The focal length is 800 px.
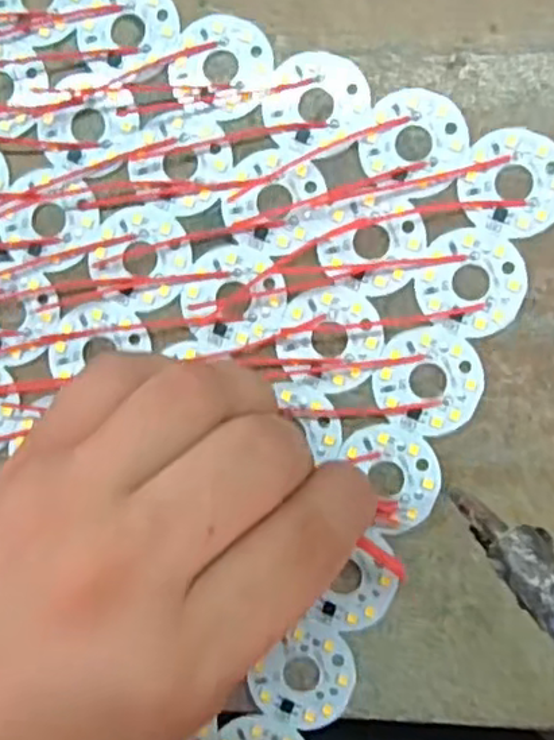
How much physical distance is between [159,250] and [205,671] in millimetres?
123

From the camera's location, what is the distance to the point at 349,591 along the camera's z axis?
0.231 meters

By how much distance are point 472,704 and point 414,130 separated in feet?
0.544

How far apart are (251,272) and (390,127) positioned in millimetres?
58

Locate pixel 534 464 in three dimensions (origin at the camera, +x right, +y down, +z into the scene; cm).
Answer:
(7.3, 2.7, 22.7)

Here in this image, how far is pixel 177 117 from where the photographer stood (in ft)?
0.782

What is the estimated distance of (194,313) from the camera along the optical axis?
0.779 ft

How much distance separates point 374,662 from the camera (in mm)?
230

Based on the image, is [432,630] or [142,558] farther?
[432,630]

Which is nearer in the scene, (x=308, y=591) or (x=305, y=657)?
(x=308, y=591)

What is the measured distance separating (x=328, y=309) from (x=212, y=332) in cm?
3.5

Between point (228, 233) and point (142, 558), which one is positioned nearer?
point (142, 558)

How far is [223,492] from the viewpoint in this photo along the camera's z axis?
0.173 metres

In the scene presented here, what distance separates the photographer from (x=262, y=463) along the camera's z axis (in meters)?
0.178

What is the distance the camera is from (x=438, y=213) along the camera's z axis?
0.230m

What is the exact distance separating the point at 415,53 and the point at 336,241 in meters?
0.059

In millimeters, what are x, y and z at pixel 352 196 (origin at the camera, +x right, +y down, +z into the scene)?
(22, -51, 233)

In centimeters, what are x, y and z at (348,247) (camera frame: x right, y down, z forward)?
(2.1, -3.6, 23.2)

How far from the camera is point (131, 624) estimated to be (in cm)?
16.3

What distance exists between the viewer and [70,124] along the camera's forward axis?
242 mm

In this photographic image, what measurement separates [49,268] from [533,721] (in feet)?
0.633
